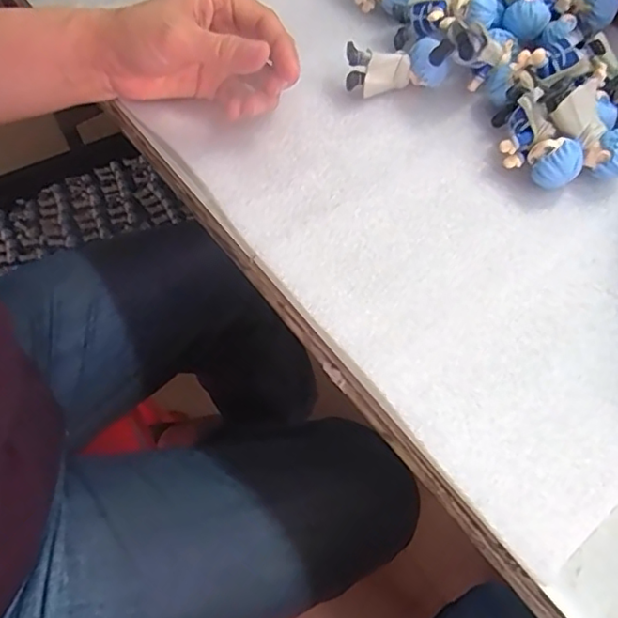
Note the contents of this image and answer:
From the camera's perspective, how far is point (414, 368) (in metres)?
0.277

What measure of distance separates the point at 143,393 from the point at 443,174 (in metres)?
0.361

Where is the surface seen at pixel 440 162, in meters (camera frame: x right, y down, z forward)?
(0.076, -0.085, 0.344)

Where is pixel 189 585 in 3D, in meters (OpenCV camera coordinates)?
(-0.080, 0.184, 0.401)

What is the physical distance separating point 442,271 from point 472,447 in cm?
9.1

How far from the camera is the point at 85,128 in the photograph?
1344mm

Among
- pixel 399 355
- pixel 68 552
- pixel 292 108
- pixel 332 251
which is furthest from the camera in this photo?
pixel 68 552

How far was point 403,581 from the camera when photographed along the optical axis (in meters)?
0.930

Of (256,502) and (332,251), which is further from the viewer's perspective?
(256,502)

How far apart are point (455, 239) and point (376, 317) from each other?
6.5 cm

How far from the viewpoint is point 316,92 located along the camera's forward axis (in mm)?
370

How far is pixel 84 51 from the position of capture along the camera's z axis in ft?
1.092

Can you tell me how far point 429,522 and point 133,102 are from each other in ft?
2.643

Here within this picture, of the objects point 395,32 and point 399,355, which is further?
point 395,32

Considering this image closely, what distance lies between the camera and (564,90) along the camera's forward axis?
31.6 cm

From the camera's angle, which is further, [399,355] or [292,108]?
[292,108]

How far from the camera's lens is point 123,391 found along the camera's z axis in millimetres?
540

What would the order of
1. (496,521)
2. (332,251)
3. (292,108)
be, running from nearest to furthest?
(496,521)
(332,251)
(292,108)

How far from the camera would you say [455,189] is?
0.334 meters

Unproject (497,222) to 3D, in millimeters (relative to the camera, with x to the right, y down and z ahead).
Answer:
(102, -47, 322)

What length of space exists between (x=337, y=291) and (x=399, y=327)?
3.6cm

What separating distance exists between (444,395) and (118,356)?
34.5cm

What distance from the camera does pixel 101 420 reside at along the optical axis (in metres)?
0.526
